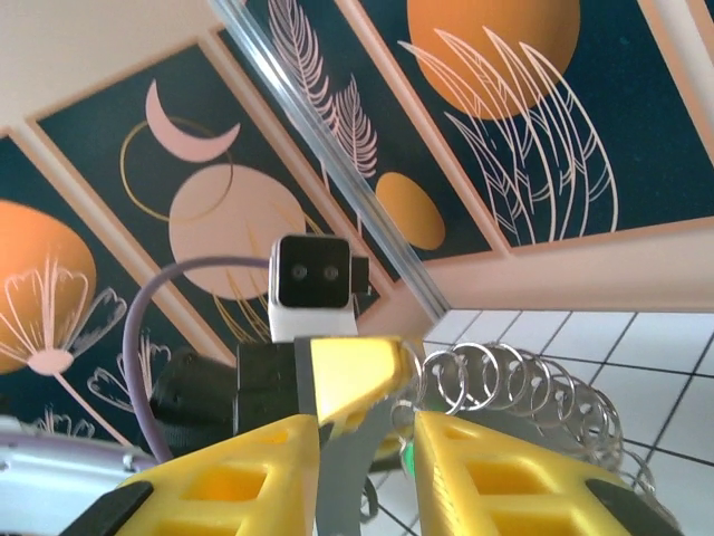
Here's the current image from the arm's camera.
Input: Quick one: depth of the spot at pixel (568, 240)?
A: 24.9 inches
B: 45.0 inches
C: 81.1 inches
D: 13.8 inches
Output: A
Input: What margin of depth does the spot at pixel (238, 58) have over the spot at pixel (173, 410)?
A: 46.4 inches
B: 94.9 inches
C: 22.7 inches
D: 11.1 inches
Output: C
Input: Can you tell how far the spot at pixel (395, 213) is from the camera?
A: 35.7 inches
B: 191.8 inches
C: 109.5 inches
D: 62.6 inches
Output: A
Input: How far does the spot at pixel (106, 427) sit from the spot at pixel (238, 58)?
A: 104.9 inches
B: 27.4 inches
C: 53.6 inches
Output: B
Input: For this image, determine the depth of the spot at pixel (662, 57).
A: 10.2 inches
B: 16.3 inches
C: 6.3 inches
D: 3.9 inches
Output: B
